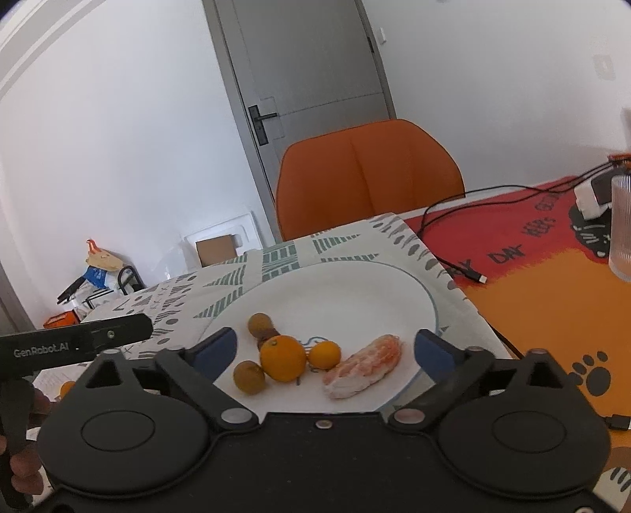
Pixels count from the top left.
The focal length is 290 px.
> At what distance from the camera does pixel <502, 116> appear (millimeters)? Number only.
695
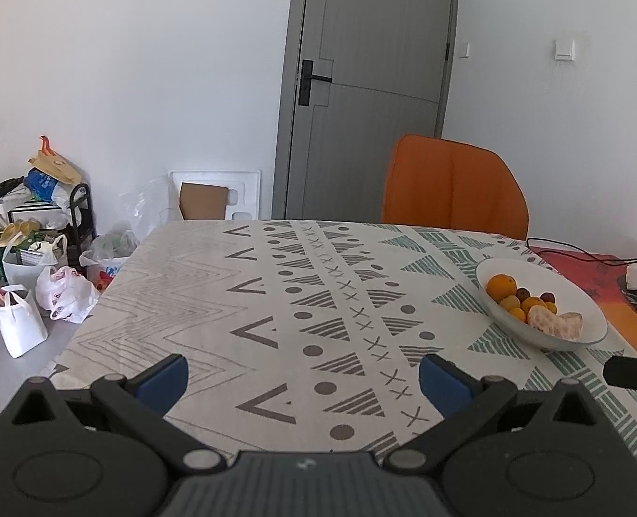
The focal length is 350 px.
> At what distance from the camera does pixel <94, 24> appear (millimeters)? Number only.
1184
